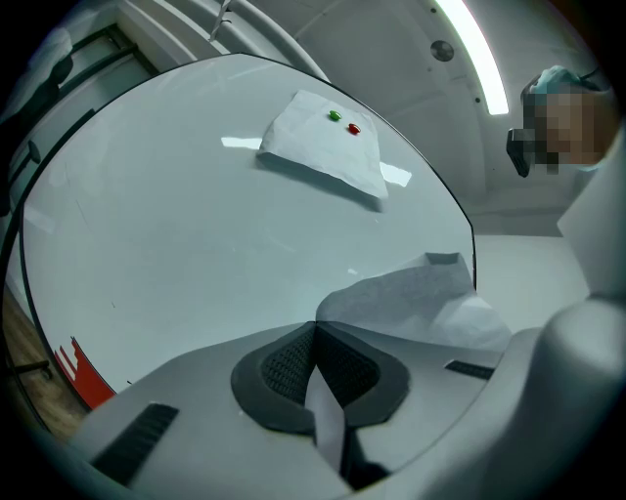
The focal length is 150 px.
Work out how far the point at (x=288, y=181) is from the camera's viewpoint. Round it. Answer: Maybe 17 cm.
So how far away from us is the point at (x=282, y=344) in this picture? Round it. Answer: I'd estimate 7 cm.
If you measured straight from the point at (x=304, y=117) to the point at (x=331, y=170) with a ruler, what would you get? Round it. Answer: About 14 cm apart.
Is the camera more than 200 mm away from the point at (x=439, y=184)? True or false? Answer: True
